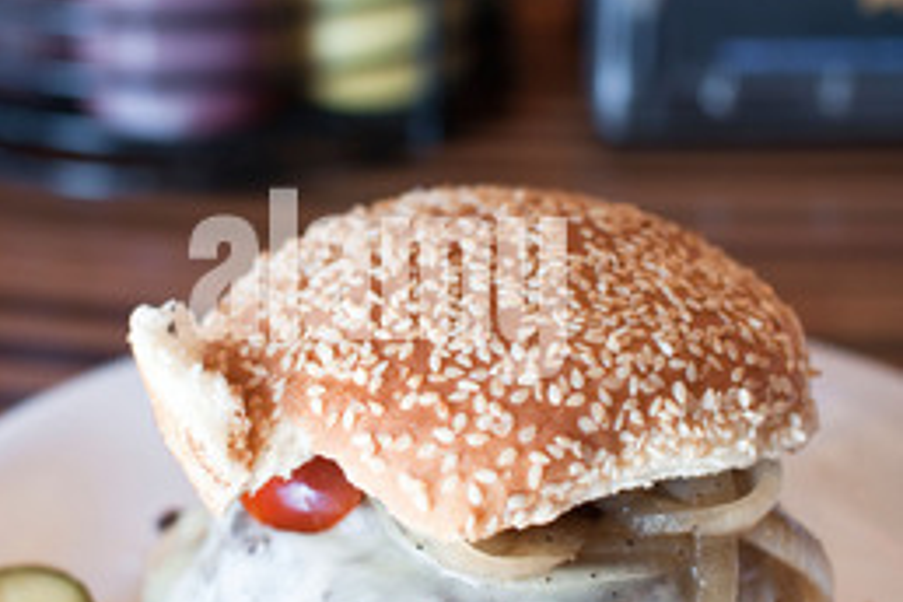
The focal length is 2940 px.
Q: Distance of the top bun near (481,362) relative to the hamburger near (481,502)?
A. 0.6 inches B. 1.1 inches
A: B
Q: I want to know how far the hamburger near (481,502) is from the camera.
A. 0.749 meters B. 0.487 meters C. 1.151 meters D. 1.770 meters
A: B
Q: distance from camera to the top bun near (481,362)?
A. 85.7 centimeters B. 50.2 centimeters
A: B
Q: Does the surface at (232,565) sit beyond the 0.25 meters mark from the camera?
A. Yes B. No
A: A
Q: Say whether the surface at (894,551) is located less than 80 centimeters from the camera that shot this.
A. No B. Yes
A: B
